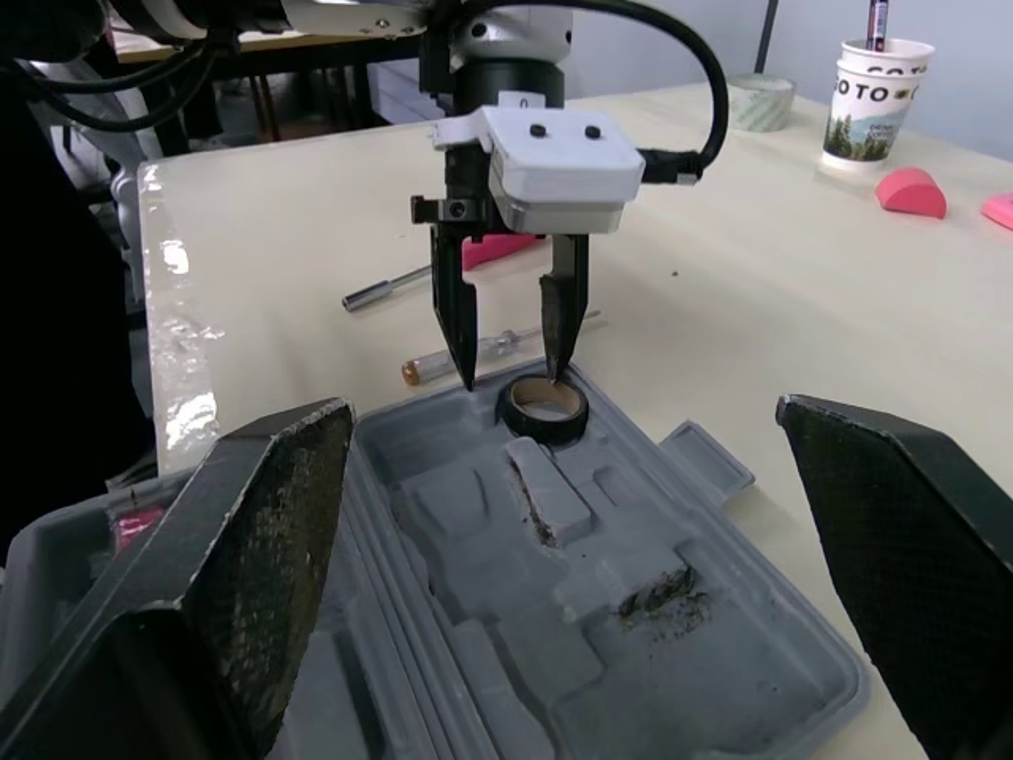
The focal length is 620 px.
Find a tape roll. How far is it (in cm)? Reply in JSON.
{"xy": [526, 391], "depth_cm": 29.0}
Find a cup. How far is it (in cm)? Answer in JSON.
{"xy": [871, 103], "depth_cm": 51.5}
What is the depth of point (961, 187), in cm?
54.4
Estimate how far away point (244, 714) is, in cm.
6.1
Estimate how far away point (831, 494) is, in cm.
8.7
